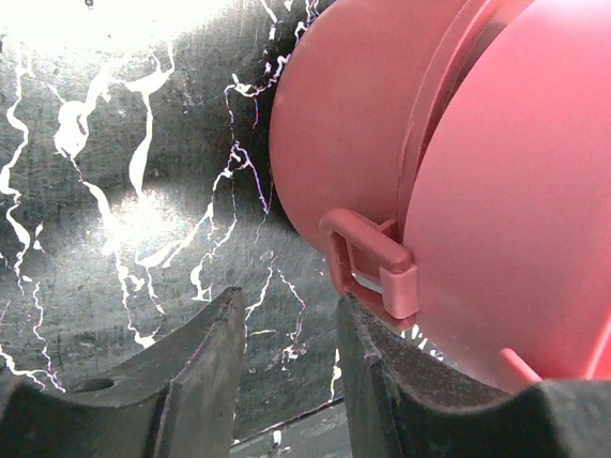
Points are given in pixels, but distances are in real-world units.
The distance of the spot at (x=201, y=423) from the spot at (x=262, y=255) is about 16.3 centimetres.
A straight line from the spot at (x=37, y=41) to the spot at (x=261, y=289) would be 15.1 centimetres long.
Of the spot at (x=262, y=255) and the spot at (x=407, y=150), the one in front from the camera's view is the spot at (x=407, y=150).
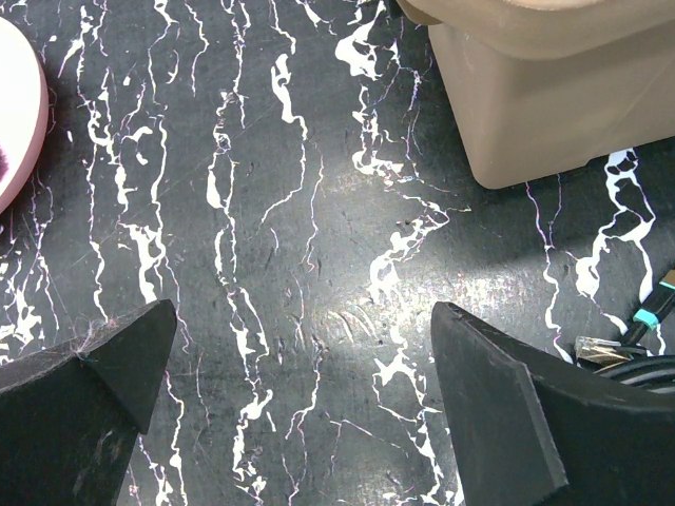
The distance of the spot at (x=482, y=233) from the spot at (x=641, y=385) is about 10.3 centimetres.
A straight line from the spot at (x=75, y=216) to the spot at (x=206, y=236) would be 10.6 centimetres long.
